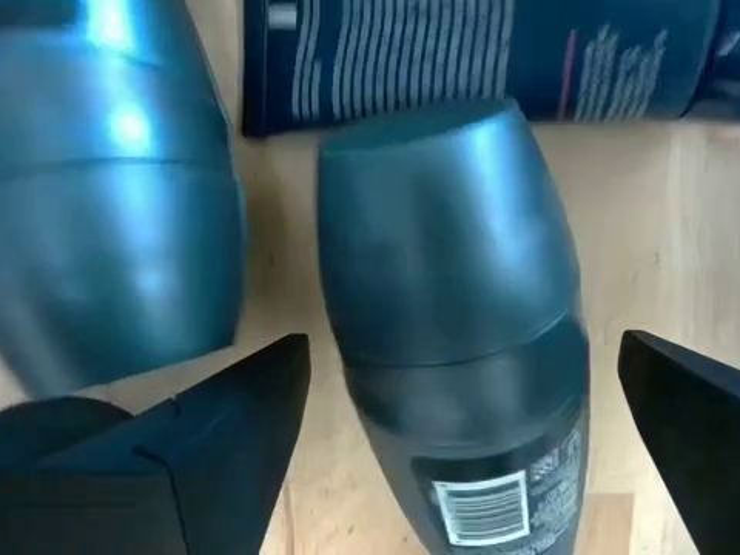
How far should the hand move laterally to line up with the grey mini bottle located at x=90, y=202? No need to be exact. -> 0.06 metres left
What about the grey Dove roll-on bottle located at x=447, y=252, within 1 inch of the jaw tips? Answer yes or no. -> No
